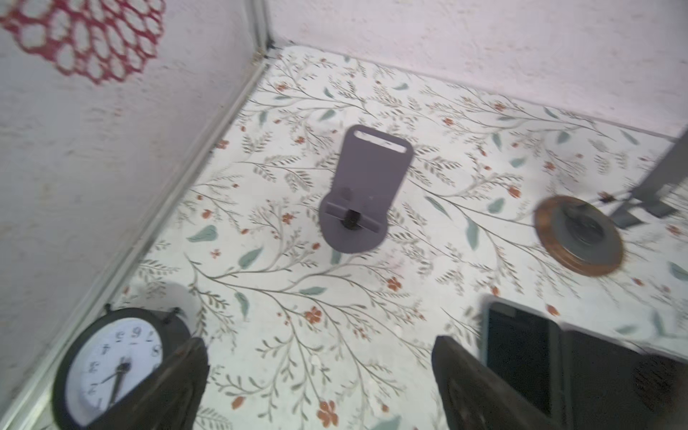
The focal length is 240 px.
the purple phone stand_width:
56 mm
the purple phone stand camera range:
199 mm
